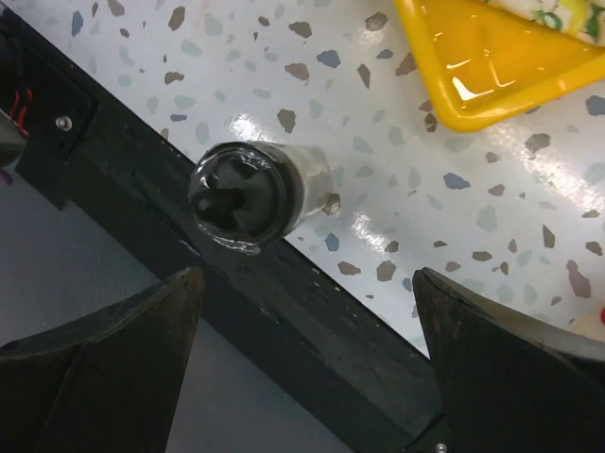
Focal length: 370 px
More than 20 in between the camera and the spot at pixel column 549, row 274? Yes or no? no
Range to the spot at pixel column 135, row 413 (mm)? About 95 mm.
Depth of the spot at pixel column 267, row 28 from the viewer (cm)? The spot at pixel column 267, row 28 sits about 29.2 cm away.
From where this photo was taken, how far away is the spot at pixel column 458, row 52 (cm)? Its depth is about 25.9 cm.
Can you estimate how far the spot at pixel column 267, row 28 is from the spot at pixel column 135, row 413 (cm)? Best guess: 28.7 cm.
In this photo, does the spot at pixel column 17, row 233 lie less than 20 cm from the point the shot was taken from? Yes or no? no
